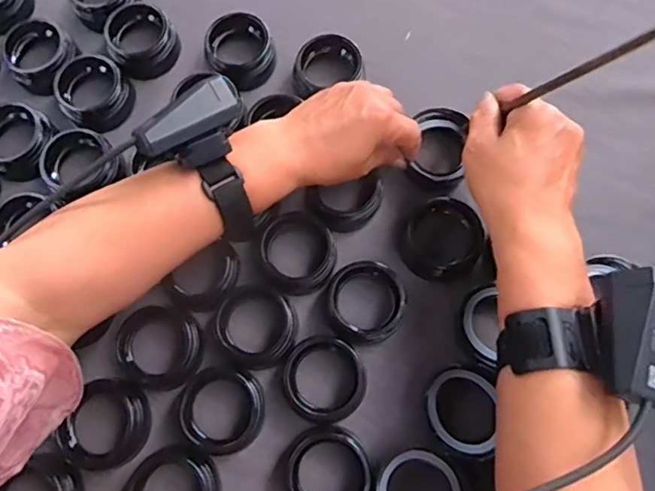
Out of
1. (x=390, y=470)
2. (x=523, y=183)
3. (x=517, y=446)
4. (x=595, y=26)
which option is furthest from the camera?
(x=595, y=26)

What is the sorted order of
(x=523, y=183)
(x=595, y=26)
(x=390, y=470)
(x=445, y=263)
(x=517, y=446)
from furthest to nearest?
(x=595, y=26)
(x=445, y=263)
(x=390, y=470)
(x=523, y=183)
(x=517, y=446)

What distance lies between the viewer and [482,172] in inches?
14.39

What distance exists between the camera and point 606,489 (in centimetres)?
28.7

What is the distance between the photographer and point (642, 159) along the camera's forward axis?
19.53 inches

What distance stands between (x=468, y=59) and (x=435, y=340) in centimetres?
27.4

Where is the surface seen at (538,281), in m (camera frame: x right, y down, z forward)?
(0.128, 0.022, 0.334)

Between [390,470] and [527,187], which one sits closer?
[527,187]

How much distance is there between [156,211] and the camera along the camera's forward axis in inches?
13.58

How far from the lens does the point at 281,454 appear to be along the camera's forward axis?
426 millimetres

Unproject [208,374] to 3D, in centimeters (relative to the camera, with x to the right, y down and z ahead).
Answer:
(-9.5, 10.3, 43.0)

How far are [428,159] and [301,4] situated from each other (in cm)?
20.4

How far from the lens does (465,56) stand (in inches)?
20.62

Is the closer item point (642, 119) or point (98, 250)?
point (98, 250)

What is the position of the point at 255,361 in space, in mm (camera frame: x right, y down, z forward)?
(-58, 93, 435)

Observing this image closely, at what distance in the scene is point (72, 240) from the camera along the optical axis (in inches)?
12.73

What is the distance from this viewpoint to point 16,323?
306 millimetres

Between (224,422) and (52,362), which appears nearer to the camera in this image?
(52,362)

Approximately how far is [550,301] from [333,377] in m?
0.186

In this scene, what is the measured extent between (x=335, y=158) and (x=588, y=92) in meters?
0.270

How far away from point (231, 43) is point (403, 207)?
0.227 m

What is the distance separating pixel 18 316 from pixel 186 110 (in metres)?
0.160

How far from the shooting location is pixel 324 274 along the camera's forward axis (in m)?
0.451
